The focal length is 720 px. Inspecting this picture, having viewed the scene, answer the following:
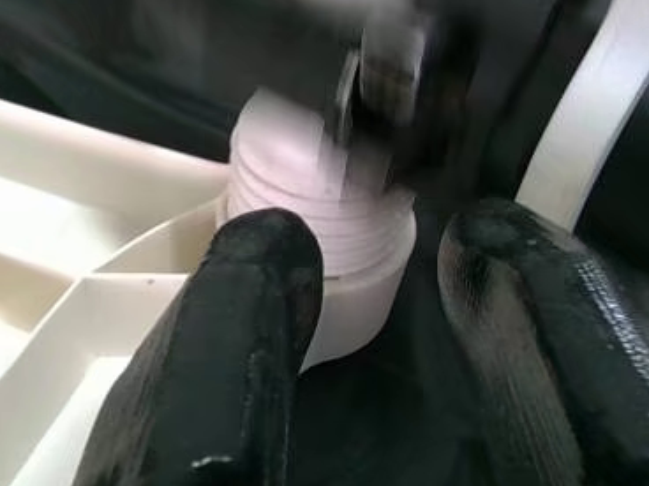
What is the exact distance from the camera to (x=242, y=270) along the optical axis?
7.6cm

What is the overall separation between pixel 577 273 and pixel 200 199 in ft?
0.431

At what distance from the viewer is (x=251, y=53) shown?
117 mm

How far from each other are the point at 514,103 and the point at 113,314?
9.4cm

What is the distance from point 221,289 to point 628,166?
6.7 centimetres

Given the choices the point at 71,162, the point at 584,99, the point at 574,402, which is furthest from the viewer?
the point at 71,162

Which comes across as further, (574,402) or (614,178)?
(614,178)

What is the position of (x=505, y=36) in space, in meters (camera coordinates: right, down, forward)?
(0.027, -0.031, 0.105)

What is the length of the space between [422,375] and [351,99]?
97 millimetres

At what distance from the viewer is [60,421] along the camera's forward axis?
14.7 cm

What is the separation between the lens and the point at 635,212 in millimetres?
109

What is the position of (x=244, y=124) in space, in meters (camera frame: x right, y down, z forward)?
(-0.014, -0.022, 0.131)

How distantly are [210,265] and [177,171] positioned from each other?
0.373 ft

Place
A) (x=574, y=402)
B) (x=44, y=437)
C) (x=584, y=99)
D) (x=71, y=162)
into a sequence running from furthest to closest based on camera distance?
(x=71, y=162) > (x=44, y=437) > (x=584, y=99) > (x=574, y=402)

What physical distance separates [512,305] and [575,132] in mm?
40

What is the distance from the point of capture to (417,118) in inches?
4.23

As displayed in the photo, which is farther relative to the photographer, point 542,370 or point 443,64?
point 443,64

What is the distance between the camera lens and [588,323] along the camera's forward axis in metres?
0.065

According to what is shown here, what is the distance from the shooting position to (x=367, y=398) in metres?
0.181

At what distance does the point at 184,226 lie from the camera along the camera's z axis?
168 mm

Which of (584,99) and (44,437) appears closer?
(584,99)

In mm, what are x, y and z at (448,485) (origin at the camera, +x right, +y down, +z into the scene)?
(28, 54, 168)

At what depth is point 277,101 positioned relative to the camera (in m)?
0.125
